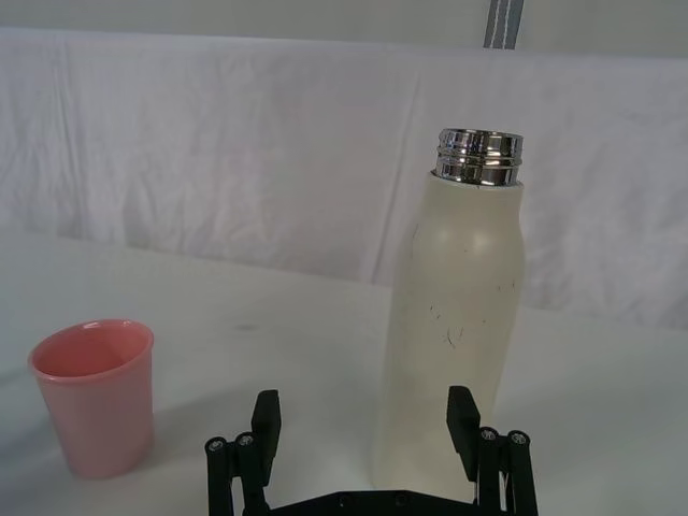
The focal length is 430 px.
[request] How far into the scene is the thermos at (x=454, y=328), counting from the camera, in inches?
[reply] 8.1
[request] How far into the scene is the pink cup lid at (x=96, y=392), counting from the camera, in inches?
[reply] 9.4
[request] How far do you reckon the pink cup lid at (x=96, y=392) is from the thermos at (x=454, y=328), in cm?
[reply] 20.2
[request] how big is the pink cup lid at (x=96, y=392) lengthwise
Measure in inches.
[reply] 3.9
